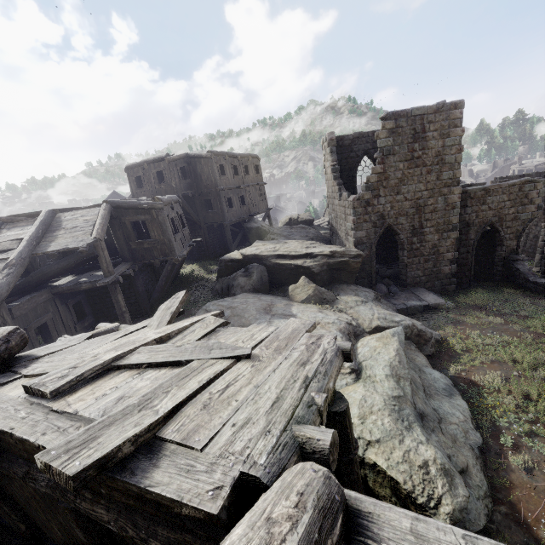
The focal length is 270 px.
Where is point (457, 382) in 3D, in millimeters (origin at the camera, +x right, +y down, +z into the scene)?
(6069, 3614, 8930)

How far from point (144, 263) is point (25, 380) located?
11546 mm

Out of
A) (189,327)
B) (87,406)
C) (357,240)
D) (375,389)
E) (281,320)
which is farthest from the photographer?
(357,240)

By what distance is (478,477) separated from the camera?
572 centimetres

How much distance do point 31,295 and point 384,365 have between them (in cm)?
1248

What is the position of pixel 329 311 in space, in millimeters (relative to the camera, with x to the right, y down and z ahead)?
(2393, 1613, 11344)

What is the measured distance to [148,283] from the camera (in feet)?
49.8

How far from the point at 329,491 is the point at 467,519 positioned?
598 cm

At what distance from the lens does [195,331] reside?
15.1 feet

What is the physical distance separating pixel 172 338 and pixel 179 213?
13.3 metres

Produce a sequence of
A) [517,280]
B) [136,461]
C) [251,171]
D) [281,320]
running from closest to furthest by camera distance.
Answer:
[136,461] < [281,320] < [517,280] < [251,171]

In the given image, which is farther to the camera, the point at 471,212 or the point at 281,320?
the point at 471,212

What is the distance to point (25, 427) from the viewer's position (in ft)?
8.61

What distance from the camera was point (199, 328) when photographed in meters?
4.74

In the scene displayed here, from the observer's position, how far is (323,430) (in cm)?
222

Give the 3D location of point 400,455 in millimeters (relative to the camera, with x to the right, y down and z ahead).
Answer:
(2443, 3482, 5195)

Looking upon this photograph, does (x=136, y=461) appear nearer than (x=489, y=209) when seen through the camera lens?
Yes

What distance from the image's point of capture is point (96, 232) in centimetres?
1111

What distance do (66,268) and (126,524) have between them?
38.0ft

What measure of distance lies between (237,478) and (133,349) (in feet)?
8.75

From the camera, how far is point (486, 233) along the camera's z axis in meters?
18.8

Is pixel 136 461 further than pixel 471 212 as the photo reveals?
No

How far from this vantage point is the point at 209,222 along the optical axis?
24094mm
